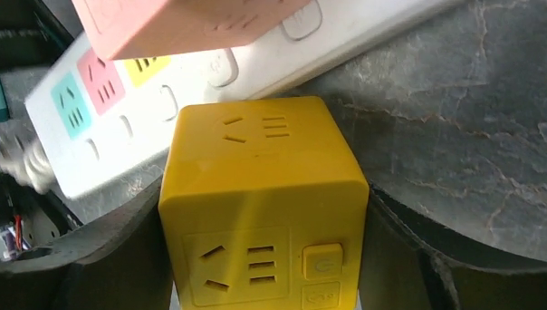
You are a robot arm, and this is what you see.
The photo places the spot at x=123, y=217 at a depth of 10 centimetres.
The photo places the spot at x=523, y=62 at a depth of 12 centimetres.
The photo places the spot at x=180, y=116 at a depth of 14 centimetres.
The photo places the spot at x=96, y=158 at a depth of 24 centimetres.
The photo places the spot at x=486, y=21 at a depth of 13 centimetres.
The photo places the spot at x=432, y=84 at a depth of 14 centimetres.
